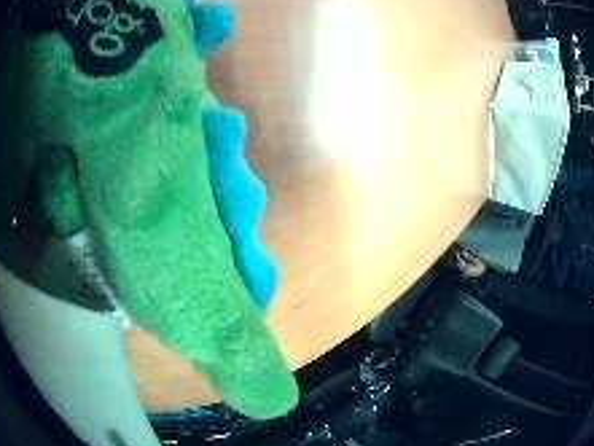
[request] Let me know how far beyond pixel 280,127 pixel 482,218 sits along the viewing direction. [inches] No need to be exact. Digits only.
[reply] 17
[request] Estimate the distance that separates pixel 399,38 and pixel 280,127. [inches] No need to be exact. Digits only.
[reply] 5
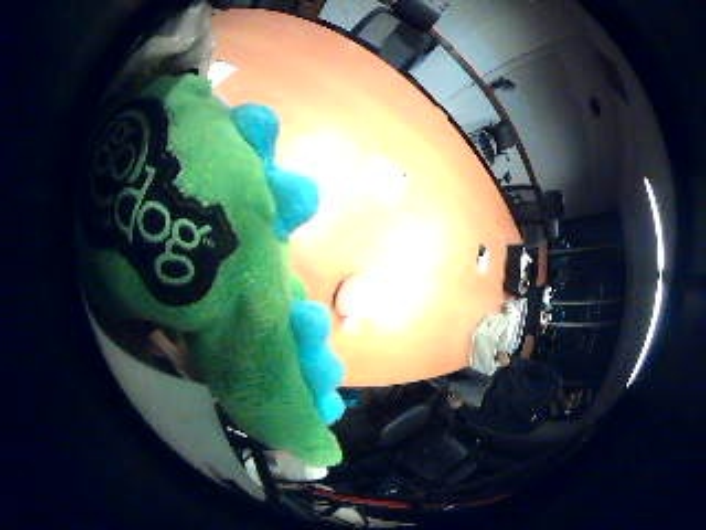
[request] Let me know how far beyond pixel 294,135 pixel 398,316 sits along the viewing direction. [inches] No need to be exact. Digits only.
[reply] 4
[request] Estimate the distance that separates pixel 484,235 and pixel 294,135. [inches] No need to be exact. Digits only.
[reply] 43
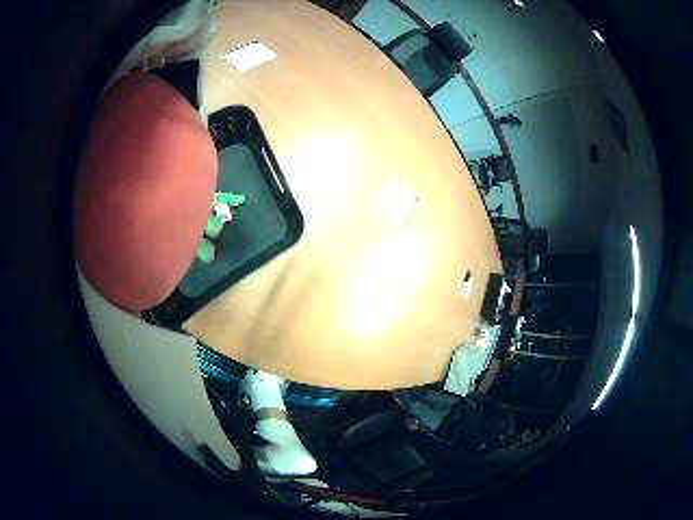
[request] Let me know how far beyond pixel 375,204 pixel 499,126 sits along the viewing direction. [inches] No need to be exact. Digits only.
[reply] 47
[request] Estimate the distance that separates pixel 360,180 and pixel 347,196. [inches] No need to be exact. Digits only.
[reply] 3
